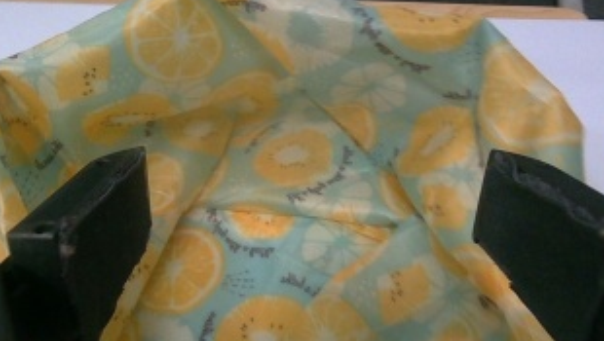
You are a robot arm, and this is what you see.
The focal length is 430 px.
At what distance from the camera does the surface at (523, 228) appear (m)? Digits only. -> 0.08
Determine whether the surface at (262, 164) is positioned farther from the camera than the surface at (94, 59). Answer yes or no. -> yes
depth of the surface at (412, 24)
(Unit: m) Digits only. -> 0.19
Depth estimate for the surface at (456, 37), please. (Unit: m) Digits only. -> 0.19
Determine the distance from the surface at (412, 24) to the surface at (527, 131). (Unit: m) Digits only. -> 0.07
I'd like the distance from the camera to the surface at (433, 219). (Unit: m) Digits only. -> 0.19
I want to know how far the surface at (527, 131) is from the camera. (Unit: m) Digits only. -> 0.18
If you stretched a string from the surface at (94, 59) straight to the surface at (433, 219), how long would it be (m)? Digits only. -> 0.16
